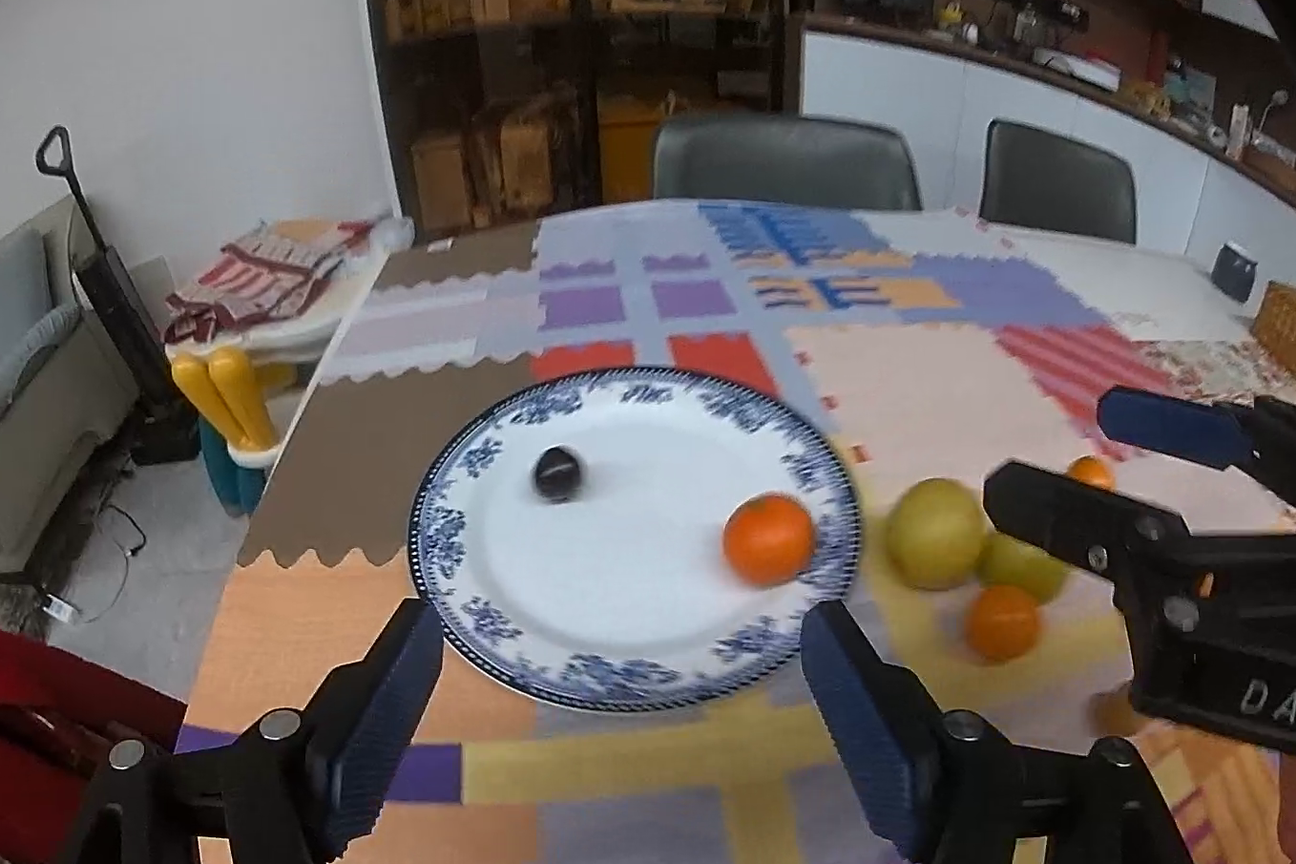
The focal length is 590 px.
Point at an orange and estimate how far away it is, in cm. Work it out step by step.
Pixel: (768, 537)
Endpoints: (733, 568), (806, 510)
Size in pixels = √((806 - 733)² + (568 - 510)²) = 93 px
Physical size ≈ 3.9 cm
Distance from the camera = focal length × physical size / size in pixels = 590 × 3.9 / 93 = 24.7 cm
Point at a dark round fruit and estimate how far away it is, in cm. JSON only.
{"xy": [556, 475], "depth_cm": 28.5}
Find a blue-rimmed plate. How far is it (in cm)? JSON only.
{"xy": [604, 600], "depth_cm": 25.0}
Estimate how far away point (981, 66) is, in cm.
88.1
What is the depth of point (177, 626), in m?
1.052
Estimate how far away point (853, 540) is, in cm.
25.3
